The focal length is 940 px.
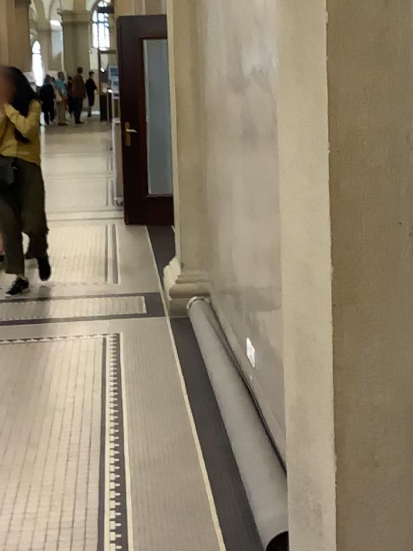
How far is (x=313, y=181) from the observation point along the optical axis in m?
2.00

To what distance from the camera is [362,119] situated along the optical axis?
1.81m

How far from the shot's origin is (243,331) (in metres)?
4.41

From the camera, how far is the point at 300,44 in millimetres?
2022

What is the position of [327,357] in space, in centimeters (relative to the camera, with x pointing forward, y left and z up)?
(196, -25, -17)

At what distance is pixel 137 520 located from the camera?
3420mm

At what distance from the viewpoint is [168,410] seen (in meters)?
4.46

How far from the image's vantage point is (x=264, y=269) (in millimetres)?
3665

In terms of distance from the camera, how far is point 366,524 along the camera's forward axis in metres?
1.99

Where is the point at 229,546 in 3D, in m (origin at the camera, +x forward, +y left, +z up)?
(3.23, -0.08, -0.89)

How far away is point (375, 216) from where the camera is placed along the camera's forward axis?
1860 millimetres
